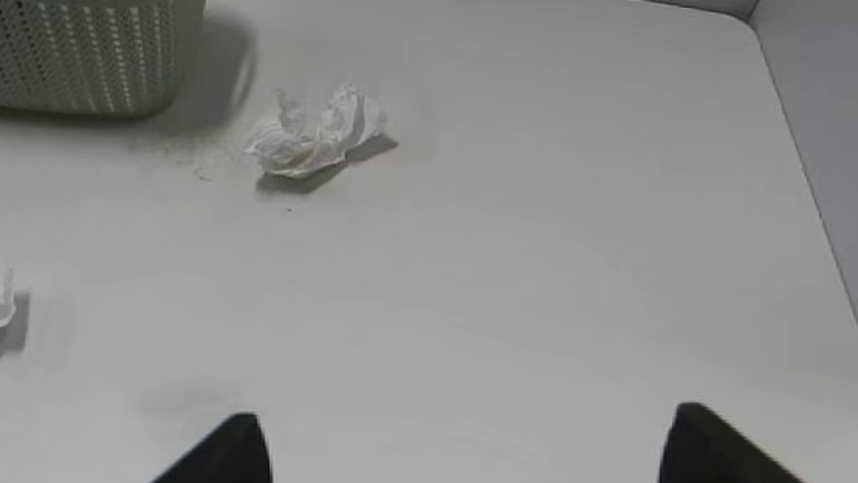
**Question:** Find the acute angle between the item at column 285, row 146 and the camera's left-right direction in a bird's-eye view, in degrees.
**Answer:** 47

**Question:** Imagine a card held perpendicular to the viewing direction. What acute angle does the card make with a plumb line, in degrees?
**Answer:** 47

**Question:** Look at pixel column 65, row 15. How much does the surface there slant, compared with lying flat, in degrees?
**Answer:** 87

